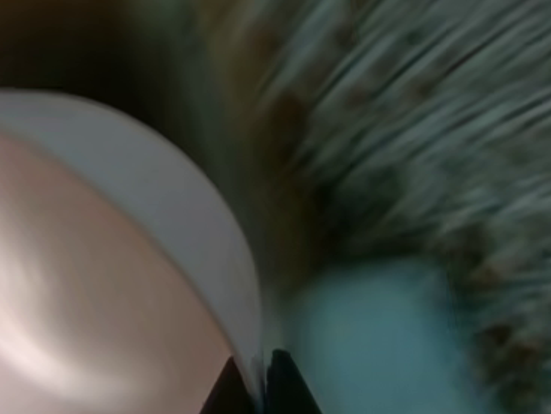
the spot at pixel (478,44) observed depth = 39.5cm
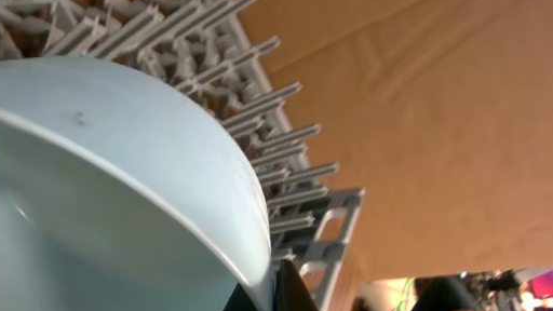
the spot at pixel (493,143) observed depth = 46.4cm
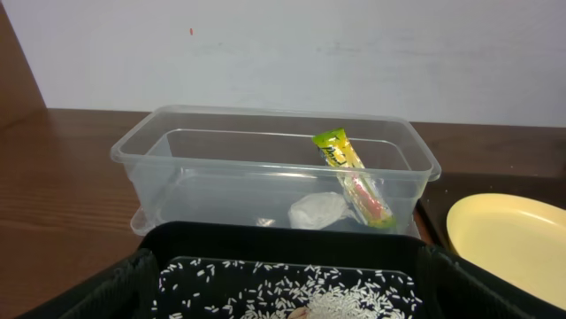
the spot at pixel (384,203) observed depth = 29.0cm
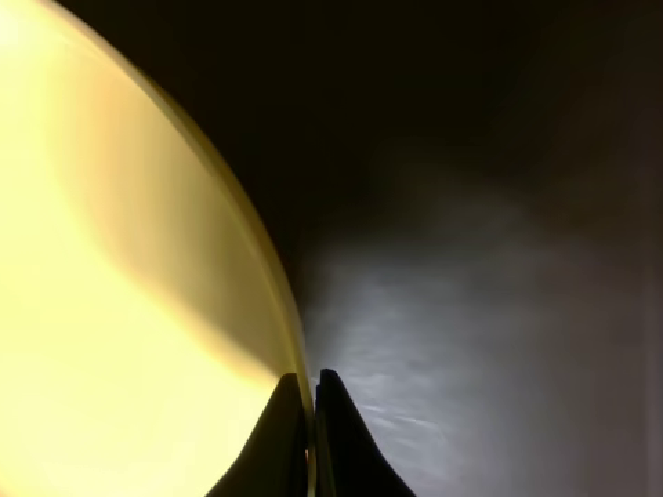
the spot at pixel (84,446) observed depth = 13.9cm
